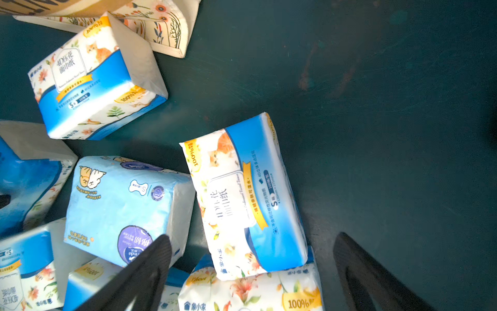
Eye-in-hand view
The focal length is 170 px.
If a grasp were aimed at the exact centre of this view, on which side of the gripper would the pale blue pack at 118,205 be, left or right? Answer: left
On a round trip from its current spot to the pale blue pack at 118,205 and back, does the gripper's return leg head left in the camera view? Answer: no
